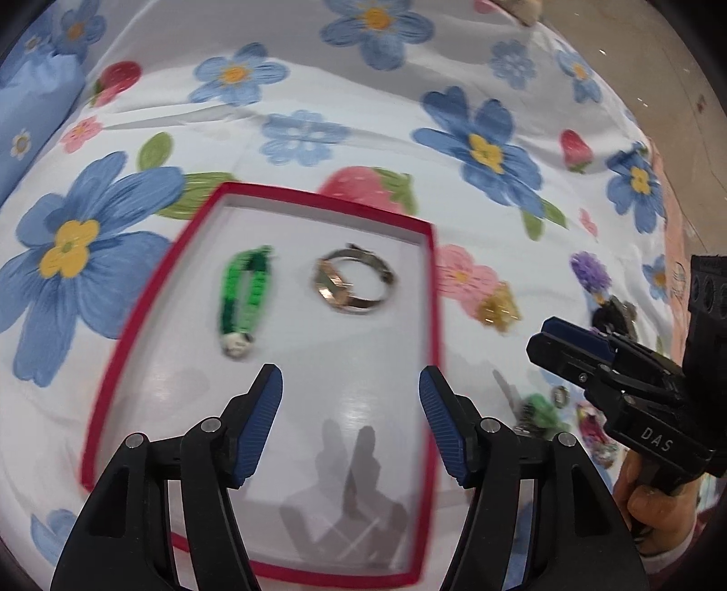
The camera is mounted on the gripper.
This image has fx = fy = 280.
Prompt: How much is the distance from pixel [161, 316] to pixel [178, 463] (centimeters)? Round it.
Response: Pixel [178, 463] lies at a distance from pixel [161, 316] of about 15cm.

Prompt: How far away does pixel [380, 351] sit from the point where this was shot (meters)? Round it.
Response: Looking through the camera, pixel [380, 351] is about 0.20m away.

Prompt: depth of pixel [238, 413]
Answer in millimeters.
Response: Pixel [238, 413] sits 81mm from the camera.

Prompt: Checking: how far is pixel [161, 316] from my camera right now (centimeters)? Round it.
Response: The camera is separated from pixel [161, 316] by 17cm.

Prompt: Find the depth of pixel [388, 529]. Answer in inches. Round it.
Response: The distance from the camera to pixel [388, 529] is 5in.

